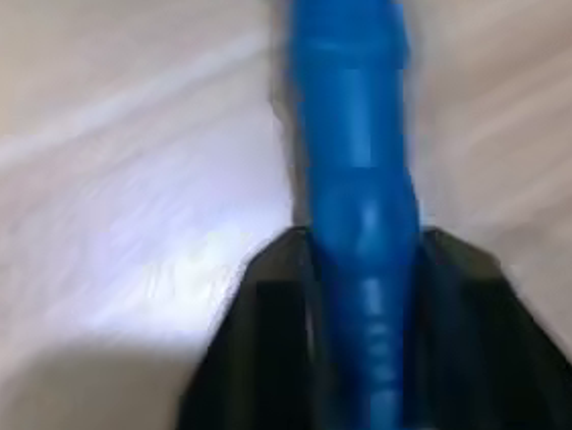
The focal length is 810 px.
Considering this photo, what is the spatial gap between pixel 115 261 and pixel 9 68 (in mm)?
38

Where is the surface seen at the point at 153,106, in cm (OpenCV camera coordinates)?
(-2.3, -1.9, 14.1)

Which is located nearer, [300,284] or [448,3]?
[300,284]

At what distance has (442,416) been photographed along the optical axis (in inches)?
4.07

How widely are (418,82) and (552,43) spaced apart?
0.029 m

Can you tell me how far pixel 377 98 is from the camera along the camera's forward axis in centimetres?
12.9

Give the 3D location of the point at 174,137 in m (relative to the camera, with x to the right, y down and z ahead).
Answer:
(-0.019, -0.013, 0.140)

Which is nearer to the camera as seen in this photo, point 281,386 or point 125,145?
point 281,386

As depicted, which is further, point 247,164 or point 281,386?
point 247,164

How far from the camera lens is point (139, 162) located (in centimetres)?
13.9

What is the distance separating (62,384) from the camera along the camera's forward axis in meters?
0.131

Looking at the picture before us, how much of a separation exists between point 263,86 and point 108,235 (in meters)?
0.038

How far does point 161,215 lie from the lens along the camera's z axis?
13.8cm

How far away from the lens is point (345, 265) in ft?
0.405

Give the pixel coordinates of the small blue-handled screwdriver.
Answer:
(353, 131)

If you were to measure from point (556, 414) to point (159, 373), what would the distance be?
68 mm

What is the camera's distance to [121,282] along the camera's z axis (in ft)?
0.442

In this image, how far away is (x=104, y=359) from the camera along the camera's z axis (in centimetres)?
13.2
